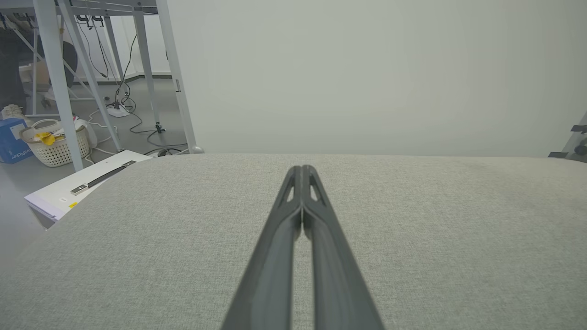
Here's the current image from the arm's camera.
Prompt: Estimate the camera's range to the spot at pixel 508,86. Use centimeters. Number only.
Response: 52.9

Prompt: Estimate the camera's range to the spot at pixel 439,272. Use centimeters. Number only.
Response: 21.5

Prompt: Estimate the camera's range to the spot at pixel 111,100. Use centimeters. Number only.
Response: 171.9

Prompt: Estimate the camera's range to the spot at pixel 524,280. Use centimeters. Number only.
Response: 20.6

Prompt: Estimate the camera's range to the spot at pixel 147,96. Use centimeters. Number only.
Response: 188.7

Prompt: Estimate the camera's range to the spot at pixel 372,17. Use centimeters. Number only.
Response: 48.0

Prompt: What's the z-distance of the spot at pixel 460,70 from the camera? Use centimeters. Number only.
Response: 52.1

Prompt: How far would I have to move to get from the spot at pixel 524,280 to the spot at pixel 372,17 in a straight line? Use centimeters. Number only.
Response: 51.1

